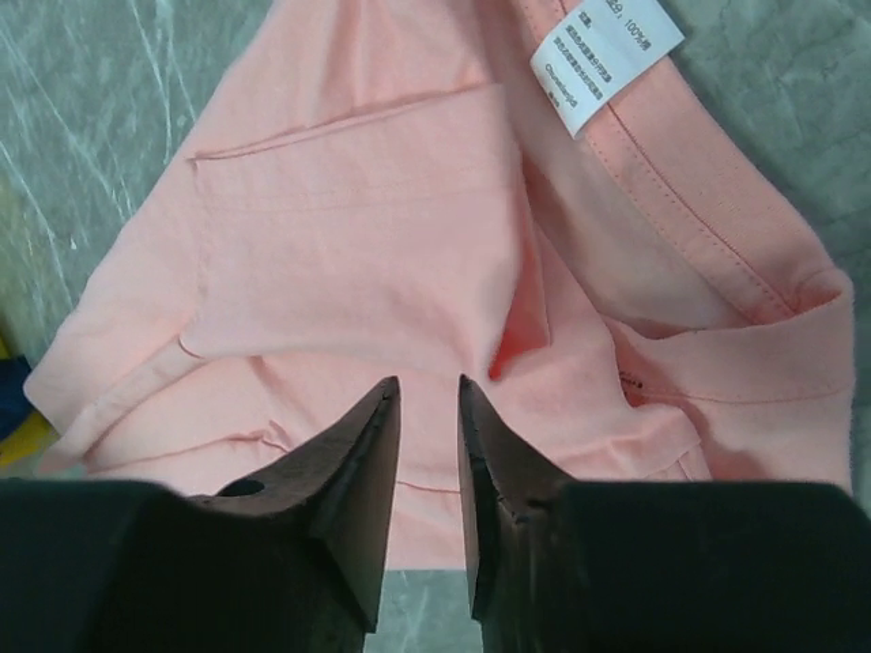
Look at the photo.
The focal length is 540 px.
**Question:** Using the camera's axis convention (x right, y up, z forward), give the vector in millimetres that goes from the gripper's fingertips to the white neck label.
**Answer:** [46, 91, -12]

